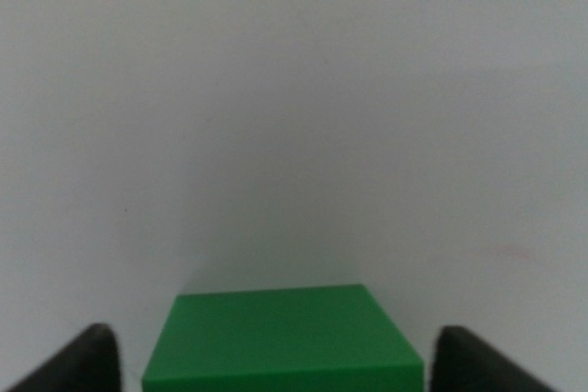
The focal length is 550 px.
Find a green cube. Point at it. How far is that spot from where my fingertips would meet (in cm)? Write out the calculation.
Where the fingertips would meet: at (277, 364), depth ~ 11.9 cm
Green cube: at (287, 363), depth ~ 10.6 cm
Forward = object depth - fingertip depth = 10.6 - 11.9 = -1.3 cm
Right of the fingertips ~ 0.1 cm
Down from the fingertips ~ -0.3 cm
Total distance = sqrt(forward**2 + right**2 + down**2) = sqrt((-1.3)**2 + 0.1**2 + (-0.3)**2) = 1.3 cm
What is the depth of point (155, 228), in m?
0.15
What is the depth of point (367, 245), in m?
0.15
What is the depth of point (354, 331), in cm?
12.3
